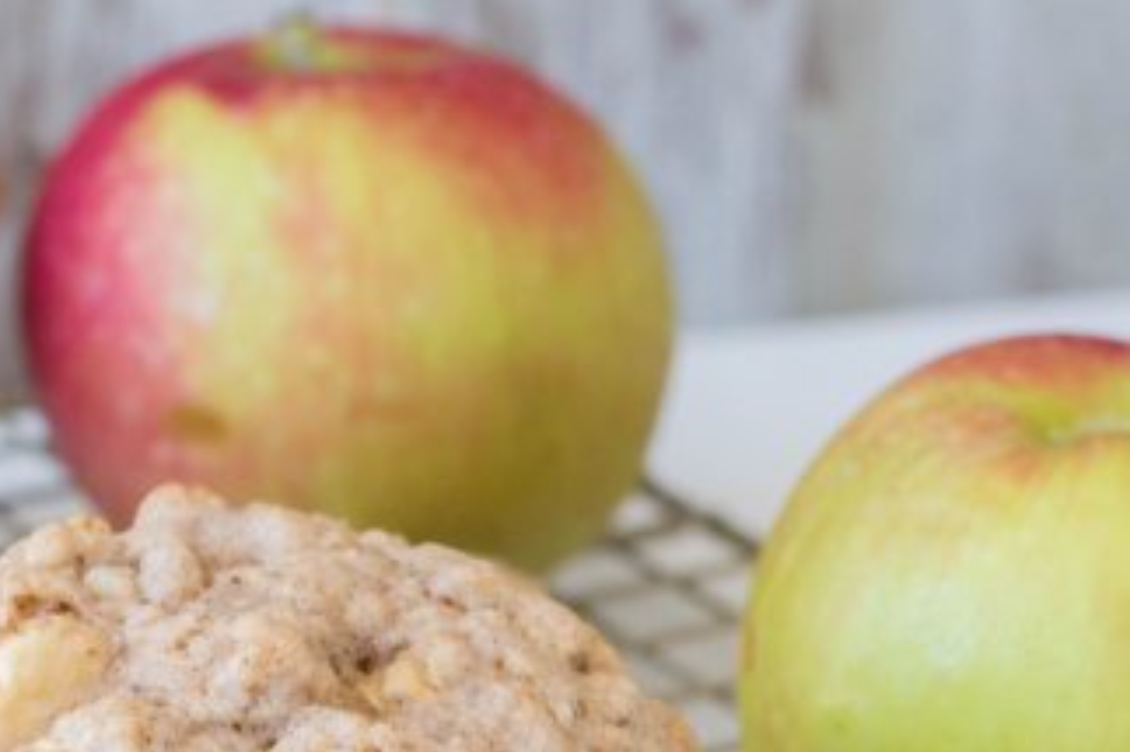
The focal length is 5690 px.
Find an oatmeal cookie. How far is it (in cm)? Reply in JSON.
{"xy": [243, 725], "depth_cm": 48.4}
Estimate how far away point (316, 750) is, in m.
0.479
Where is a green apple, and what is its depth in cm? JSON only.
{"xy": [351, 288], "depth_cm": 62.2}
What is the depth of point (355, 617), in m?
0.498
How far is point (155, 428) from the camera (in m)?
0.637
